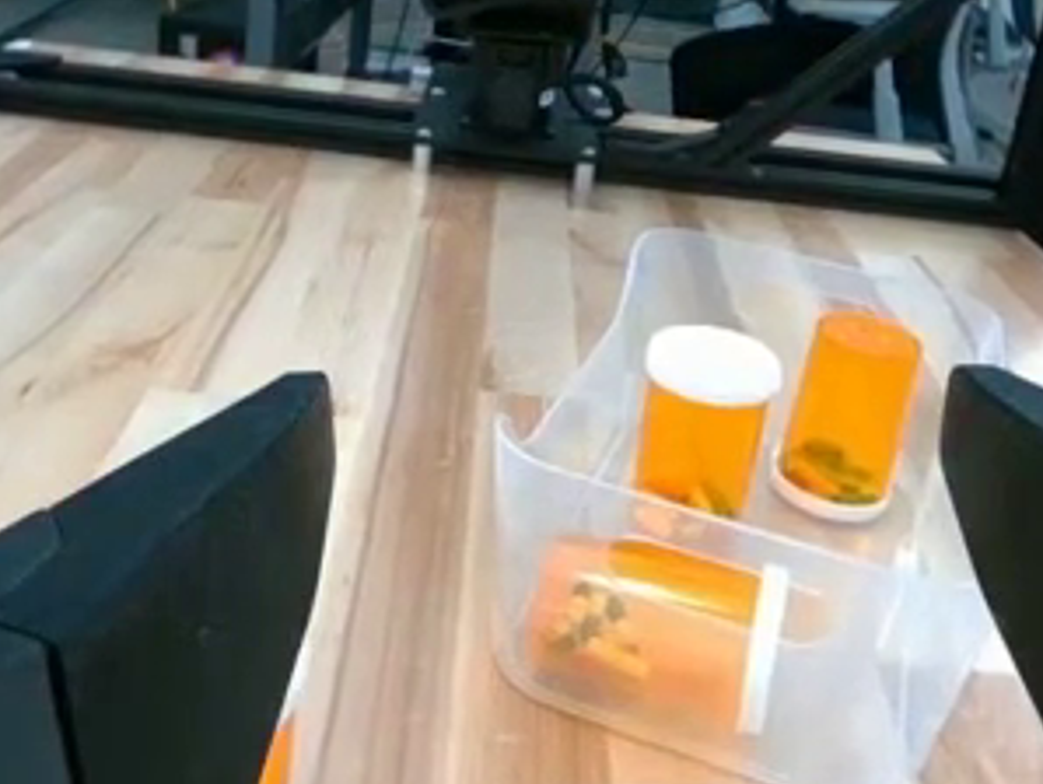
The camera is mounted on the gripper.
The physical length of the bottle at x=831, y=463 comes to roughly eight centimetres.
